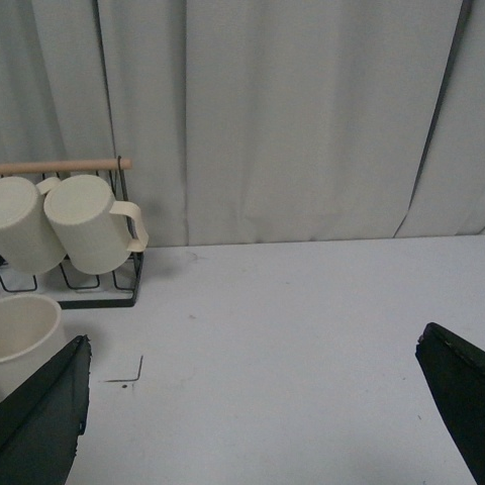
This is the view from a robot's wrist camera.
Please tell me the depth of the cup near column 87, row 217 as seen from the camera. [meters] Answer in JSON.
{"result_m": 0.424}

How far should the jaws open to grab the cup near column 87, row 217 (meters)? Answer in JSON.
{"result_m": 0.089}

